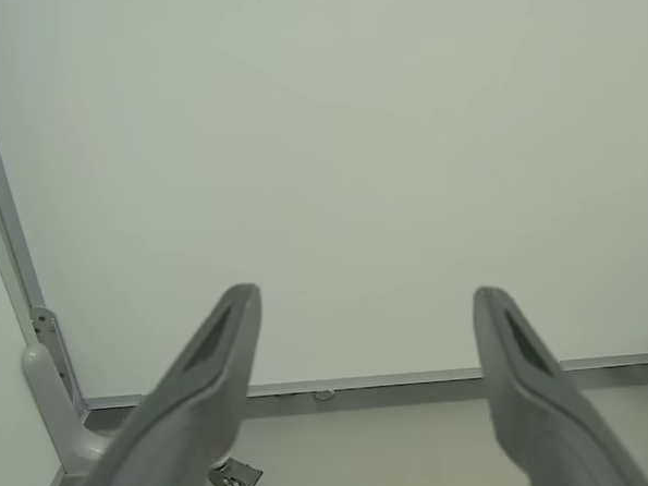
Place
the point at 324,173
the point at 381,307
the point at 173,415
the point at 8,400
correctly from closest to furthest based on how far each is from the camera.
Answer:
the point at 173,415 → the point at 8,400 → the point at 324,173 → the point at 381,307

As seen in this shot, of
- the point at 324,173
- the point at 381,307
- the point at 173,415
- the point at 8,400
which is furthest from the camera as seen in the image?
the point at 381,307

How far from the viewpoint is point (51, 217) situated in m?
0.692

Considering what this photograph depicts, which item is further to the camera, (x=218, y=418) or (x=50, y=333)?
(x=50, y=333)

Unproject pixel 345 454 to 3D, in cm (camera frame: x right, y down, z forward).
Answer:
(3.3, 31.3, 77.1)

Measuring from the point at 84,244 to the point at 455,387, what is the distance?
61.6 centimetres

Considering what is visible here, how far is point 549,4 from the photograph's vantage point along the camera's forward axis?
62.8 centimetres

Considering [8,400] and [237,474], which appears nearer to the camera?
[8,400]

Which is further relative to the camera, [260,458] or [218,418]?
[260,458]

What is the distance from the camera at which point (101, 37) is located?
617 mm

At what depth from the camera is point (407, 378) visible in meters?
0.818

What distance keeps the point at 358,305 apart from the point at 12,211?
46.3 cm

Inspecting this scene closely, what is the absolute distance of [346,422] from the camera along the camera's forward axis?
2.740ft

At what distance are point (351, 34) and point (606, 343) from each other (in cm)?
60.4

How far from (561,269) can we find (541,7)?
35.3 cm

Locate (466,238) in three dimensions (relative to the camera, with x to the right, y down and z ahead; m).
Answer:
(0.198, -0.006, 0.734)

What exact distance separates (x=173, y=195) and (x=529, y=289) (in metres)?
0.513

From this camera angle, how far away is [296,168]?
685mm

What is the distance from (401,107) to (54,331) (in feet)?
1.821

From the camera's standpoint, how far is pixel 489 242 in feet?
2.417

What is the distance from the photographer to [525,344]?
0.091 meters

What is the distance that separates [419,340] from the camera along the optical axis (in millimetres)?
792

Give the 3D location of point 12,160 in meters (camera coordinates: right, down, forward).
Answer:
(-0.373, -0.098, 0.662)
